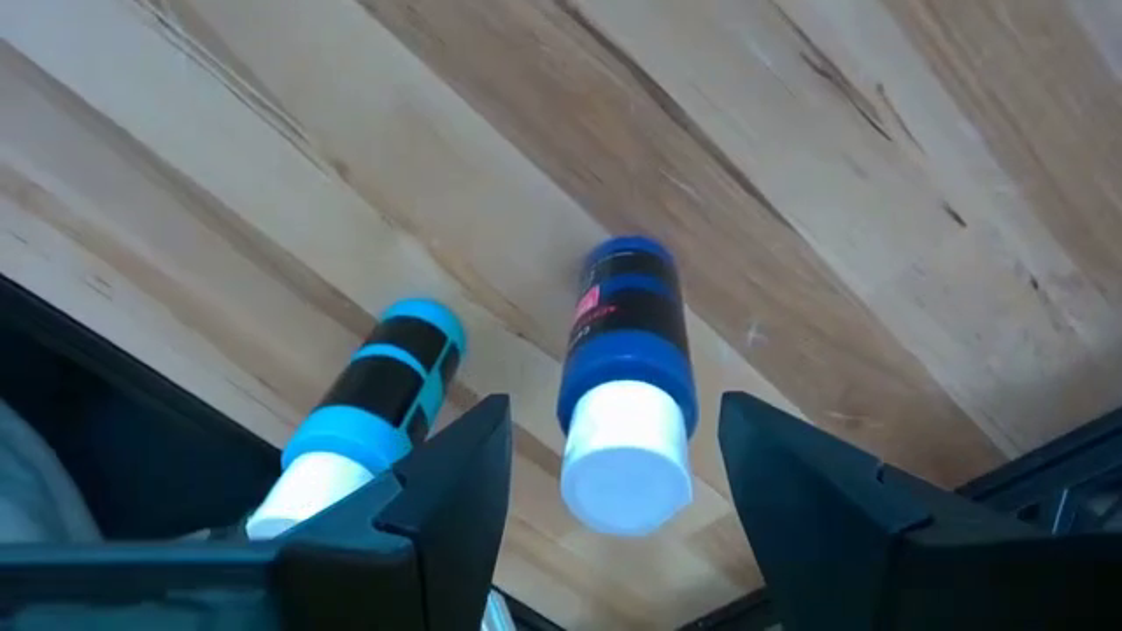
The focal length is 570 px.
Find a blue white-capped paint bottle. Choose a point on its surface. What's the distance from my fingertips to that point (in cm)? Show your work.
Where the fingertips would meet: pixel (626, 413), depth ≈ 10.9 cm
Blue white-capped paint bottle: pixel (628, 400), depth ≈ 11.8 cm
Ahead = object depth − fingertip depth = 11.8 − 10.9 = 0.9 cm
Right of the fingertips ≈ 0.1 cm
Down from the fingertips ≈ -0.1 cm
Distance = √(ahead² + right² + down²) = √(0.9² + 0.1² + (-0.1)²) = 0.9 cm
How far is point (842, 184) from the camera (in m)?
0.174
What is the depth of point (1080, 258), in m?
0.177
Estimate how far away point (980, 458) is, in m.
0.221
